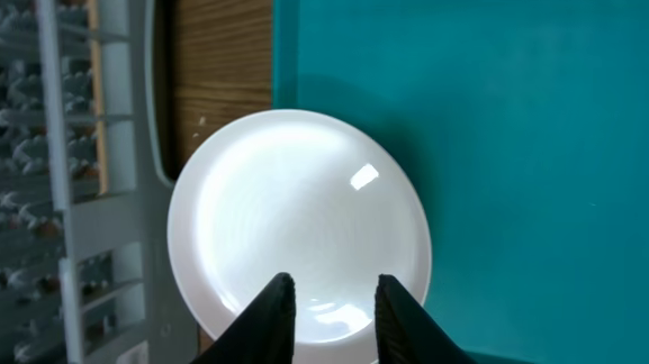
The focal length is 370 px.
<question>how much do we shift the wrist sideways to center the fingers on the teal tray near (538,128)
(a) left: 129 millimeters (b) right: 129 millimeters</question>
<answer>b</answer>
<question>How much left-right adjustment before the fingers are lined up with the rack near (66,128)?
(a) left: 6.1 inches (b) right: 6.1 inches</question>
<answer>a</answer>
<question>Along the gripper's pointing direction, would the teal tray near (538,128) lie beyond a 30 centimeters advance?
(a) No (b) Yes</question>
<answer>a</answer>
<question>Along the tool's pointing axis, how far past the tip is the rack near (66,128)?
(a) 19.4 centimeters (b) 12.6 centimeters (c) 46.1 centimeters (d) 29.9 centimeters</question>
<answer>b</answer>
